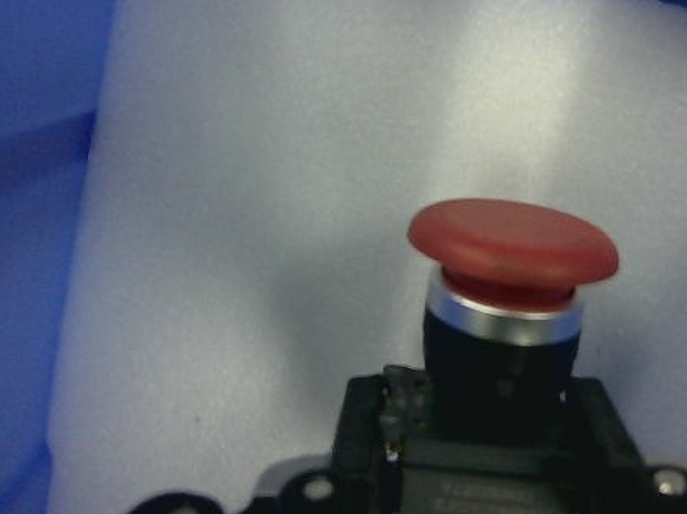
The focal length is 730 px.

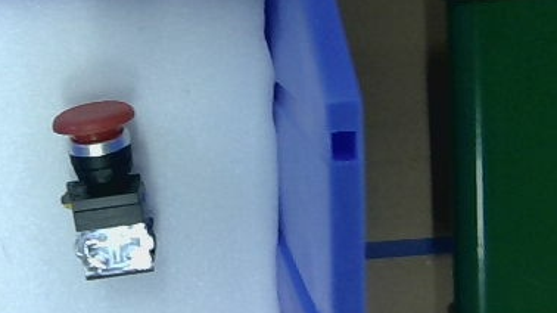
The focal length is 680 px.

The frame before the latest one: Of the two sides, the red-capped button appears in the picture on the right.
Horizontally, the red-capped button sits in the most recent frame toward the left.
